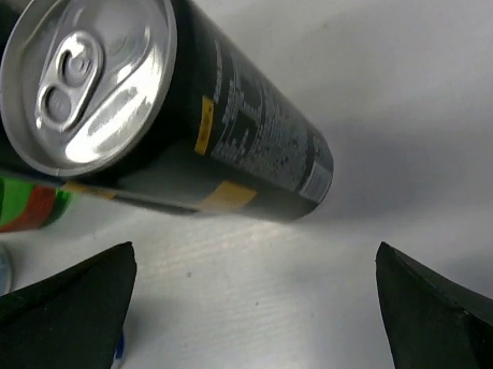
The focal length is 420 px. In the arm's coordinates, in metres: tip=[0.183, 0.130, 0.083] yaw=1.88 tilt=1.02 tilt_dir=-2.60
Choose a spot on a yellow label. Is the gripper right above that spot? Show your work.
Yellow label: pixel (208, 105)
Where the gripper would land: (312, 254)
Gap right in the image ≈ 0.008 m, ignoring height (the point only appears left of the landing spot because of the viewpoint)
Gap up in the image ≈ 0.038 m
Image right, in the arm's axes = (cos(yaw), sin(yaw)) = (cos(1.88), sin(1.88)) = (-0.304, 0.953)
Image up, in the arm's axes = (-sin(yaw), cos(yaw)) = (-0.953, -0.304)
Move = gap right * image right + gap up * image up = 0.008 * (-0.304, 0.953) + 0.038 * (-0.953, -0.304) = (-0.039, -0.004) m
Goal = tip + move = (0.183, 0.130) + (-0.039, -0.004) = (0.144, 0.126) m
Distance to move = sqrt((-0.039)^2 + (-0.004)^2) = 0.039 m
Lined up (within 0.02 m)? 0.039 >= 0.02, so no
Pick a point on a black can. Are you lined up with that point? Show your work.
Black can: pixel (148, 109)
Where the gripper would land: (312, 254)
Gap right in the image ≈ 0.002 m
Gap up in the image ≈ 0.033 m
Image right, in the arm's axes = (cos(yaw), sin(yaw)) = (cos(1.88), sin(1.88)) = (-0.304, 0.953)
Image up, in the arm's axes = (-sin(yaw), cos(yaw)) = (-0.953, -0.304)
Move = gap right * image right + gap up * image up = 0.002 * (-0.304, 0.953) + 0.033 * (-0.953, -0.304) = (-0.032, -0.008) m
Goal = tip + move = (0.183, 0.130) + (-0.032, -0.008) = (0.151, 0.122) m
Distance to move = sqrt((-0.032)^2 + (-0.008)^2) = 0.033 m
Lined up (within 0.02 m)? 0.033 >= 0.02, so no
